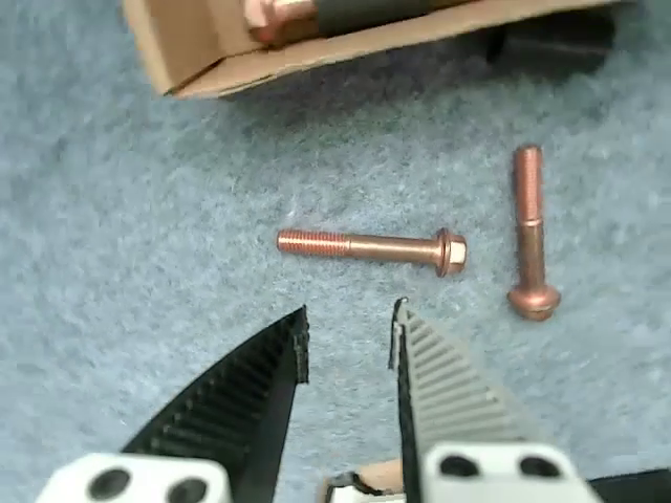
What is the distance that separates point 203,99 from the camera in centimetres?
16.7

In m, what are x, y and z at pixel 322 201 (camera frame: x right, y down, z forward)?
(-0.005, -0.020, 0.185)

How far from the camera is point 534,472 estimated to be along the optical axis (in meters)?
0.075

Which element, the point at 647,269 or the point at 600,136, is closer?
the point at 600,136

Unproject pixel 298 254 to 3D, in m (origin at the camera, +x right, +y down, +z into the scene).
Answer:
(-0.015, 0.001, 0.197)

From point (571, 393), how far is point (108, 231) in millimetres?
227

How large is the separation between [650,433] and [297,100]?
24.7 cm

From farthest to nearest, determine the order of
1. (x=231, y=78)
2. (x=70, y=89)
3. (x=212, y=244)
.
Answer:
(x=212, y=244) → (x=70, y=89) → (x=231, y=78)

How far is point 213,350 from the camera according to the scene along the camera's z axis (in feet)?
0.735

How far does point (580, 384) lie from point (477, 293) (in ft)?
0.256

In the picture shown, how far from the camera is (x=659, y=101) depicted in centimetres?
16.3

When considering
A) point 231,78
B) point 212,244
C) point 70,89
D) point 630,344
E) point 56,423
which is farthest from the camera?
point 56,423

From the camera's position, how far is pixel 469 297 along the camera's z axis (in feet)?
0.676

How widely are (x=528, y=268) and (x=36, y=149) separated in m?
0.195

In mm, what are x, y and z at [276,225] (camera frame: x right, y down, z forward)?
(-24, -11, 190)

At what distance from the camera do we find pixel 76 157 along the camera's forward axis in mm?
178

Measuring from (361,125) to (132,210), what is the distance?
9.6 centimetres

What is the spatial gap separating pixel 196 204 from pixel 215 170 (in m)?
0.017

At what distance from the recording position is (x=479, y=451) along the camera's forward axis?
76mm

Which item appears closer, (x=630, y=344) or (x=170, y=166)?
(x=170, y=166)

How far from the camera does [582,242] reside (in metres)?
0.192

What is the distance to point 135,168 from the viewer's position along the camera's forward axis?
0.589 ft

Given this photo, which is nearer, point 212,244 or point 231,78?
point 231,78
